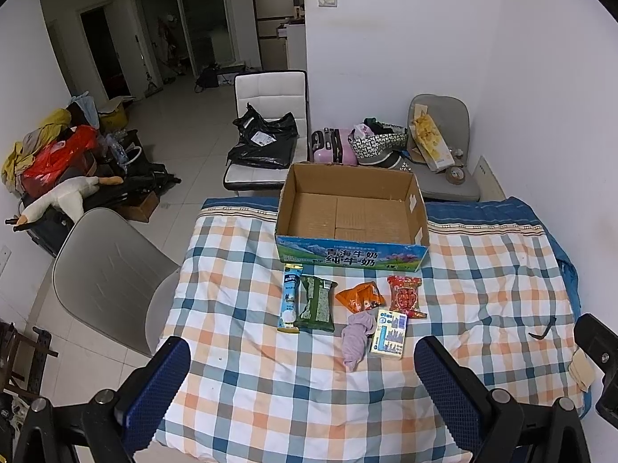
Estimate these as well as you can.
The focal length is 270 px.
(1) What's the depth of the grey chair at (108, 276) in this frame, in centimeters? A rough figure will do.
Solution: 72 cm.
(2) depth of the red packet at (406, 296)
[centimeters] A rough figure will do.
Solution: 56 cm.
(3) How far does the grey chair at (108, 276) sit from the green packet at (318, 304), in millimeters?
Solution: 683 mm.
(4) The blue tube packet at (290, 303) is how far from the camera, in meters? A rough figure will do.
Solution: 0.57 m.
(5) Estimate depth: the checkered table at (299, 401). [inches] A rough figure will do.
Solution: 18 in.
